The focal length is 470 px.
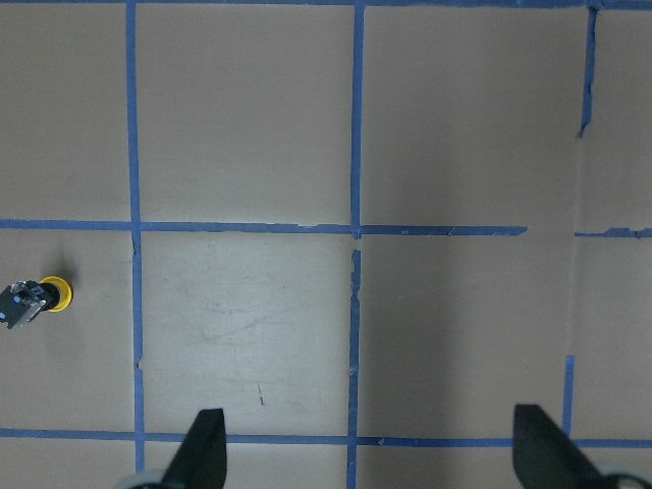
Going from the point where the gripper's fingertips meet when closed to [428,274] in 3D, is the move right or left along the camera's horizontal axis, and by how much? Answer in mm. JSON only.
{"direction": "right", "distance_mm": 97}

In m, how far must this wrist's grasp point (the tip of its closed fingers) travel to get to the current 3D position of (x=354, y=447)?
0.416

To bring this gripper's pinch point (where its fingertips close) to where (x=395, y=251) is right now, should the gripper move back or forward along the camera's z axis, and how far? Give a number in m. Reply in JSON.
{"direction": "forward", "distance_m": 0.358}

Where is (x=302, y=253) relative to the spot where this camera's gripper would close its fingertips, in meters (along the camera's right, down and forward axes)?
(-0.042, -0.050, 0.360)

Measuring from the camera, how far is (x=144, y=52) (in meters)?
0.503

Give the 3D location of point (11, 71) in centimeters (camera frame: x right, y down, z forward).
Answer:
(-34.2, -18.8, 50.6)

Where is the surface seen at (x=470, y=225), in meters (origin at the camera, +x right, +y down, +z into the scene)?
(0.154, -0.023, 0.516)

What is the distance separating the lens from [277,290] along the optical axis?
1.719 feet

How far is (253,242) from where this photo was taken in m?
0.520

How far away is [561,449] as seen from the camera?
0.383 ft

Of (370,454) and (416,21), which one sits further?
(370,454)

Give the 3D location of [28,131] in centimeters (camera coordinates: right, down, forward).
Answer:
(-32.7, -12.4, 51.1)

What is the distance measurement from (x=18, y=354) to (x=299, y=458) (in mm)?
339

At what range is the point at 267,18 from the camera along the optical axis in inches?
19.63

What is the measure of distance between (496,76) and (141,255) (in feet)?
1.412

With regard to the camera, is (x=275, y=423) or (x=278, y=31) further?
(x=275, y=423)

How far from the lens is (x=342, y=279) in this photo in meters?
0.522

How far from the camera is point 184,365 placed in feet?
1.747

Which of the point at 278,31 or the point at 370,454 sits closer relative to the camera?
the point at 278,31

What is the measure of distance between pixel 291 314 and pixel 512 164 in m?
0.291

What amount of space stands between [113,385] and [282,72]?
396 millimetres

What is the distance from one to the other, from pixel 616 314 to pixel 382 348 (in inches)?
10.32

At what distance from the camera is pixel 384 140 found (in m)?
0.509

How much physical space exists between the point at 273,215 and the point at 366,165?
0.114 meters

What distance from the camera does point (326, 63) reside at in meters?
0.502
